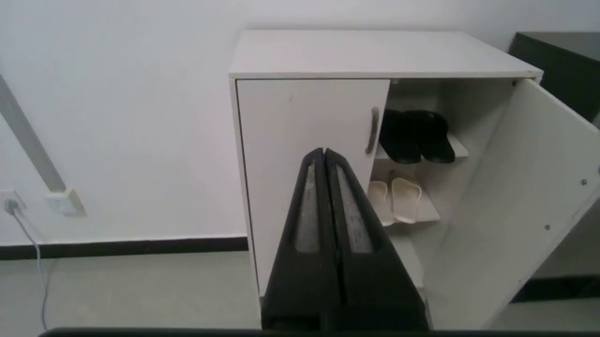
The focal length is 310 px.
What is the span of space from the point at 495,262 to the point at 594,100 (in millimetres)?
383

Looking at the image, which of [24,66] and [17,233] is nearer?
[24,66]

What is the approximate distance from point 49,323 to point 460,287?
4.048 feet

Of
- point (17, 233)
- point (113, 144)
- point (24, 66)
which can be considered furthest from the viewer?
point (17, 233)

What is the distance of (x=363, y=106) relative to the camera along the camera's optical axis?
0.545 m

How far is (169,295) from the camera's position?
1.054 m

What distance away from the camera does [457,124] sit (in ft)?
2.550

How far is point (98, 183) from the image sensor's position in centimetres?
96.7

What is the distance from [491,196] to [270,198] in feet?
1.602

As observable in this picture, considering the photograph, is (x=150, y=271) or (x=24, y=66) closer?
(x=24, y=66)

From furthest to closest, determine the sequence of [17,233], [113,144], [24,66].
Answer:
[17,233]
[113,144]
[24,66]

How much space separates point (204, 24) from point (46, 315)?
1053mm

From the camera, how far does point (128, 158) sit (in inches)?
36.21

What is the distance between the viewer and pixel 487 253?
70.6 cm

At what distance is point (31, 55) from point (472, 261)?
46.65 inches

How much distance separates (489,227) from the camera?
68.8 cm

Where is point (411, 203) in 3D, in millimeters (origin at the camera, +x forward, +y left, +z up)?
(888, -327, -91)

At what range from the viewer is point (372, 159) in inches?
24.44

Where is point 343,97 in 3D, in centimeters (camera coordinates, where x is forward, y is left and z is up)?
(53.2, -7.9, 12.9)

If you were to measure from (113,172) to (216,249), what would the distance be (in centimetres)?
45.5

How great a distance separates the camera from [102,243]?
44.10 inches

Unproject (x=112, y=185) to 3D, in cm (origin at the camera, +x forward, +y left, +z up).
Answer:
(97.6, 59.1, -4.3)

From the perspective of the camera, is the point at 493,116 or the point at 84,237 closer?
the point at 493,116
